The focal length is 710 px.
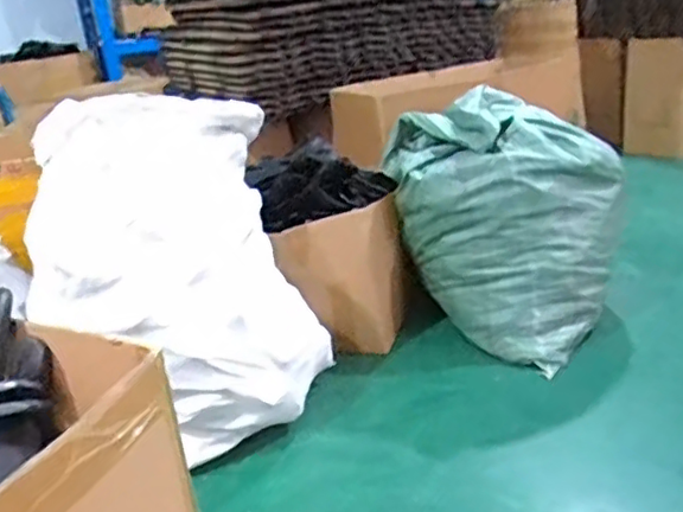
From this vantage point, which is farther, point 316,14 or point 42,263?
point 316,14

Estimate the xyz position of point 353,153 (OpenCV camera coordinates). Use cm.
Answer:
(4.0, -32.6, 225.6)

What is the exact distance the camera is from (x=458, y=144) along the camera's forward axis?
161.5 centimetres

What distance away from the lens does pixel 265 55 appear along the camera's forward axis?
6.987ft

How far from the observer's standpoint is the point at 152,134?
53.72 inches

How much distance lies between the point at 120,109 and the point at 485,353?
98.7 cm

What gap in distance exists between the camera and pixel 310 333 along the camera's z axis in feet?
5.211

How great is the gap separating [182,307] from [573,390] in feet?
2.901

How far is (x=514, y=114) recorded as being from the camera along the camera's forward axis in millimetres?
1691

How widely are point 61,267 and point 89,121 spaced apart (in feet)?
0.931

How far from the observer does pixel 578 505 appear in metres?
1.226

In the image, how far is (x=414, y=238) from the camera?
1.725m

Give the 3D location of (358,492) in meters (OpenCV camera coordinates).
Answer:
(0.033, 0.452, 1.356)

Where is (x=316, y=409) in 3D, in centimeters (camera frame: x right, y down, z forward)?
(-5.6, 33.8, 156.2)

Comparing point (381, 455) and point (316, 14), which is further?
point (316, 14)

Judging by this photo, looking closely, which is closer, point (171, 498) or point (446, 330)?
point (171, 498)

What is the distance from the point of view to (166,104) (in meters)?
1.380

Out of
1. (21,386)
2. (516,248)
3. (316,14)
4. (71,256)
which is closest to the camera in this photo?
(21,386)

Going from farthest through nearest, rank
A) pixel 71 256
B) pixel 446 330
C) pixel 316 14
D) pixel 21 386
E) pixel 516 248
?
pixel 316 14 > pixel 446 330 > pixel 516 248 > pixel 71 256 > pixel 21 386

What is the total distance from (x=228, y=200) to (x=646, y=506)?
96.1 centimetres

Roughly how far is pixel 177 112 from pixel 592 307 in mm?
1061

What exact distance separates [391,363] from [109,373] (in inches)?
45.47

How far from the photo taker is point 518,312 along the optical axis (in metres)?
1.632
